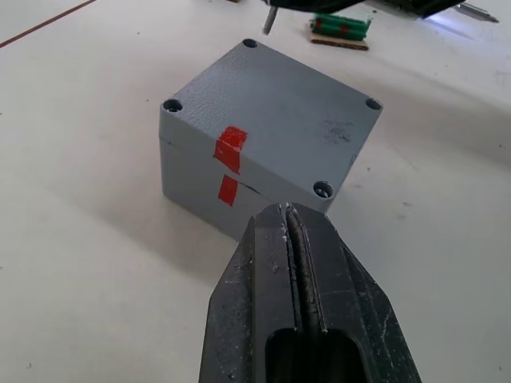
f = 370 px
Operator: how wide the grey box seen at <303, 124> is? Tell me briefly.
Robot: Width-wise, the grey box seen at <303, 124> comes in at 7.8 cm.
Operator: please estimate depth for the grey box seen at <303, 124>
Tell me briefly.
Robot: The range from the camera to the grey box seen at <303, 124> is 15.9 cm.
